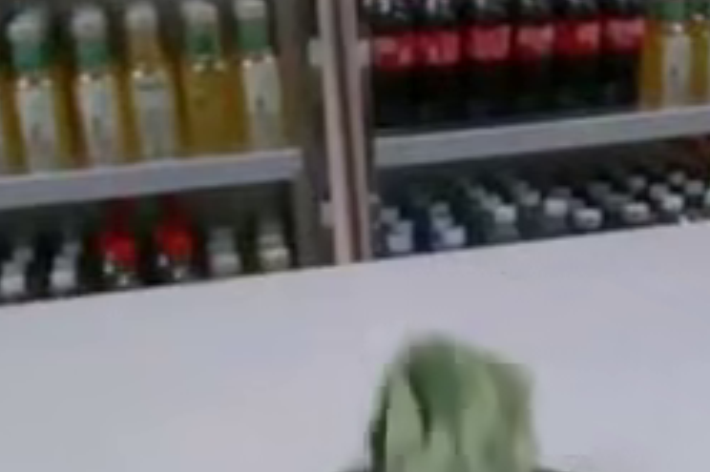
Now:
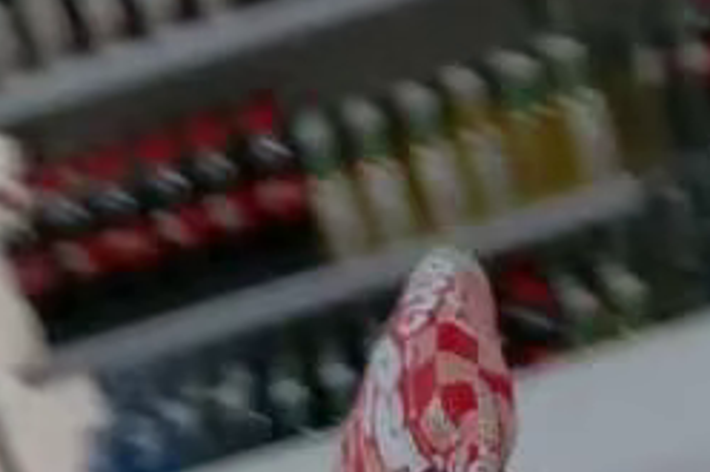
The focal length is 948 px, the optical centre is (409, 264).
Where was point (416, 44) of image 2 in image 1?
out of view
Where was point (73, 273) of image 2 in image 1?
out of view
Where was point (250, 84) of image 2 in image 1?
out of view
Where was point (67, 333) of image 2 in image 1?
out of view
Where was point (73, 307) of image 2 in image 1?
out of view
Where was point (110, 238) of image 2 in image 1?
out of view
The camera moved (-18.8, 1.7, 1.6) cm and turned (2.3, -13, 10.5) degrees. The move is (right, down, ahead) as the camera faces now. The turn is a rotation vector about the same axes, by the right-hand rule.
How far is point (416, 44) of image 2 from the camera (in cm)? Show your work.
Same point in image 1: out of view, so can't triangulate
Depth by eye ≈ 154.1 cm
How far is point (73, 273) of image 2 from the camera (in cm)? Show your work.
Same point in image 1: out of view, so can't triangulate
Depth by eye ≈ 127.2 cm
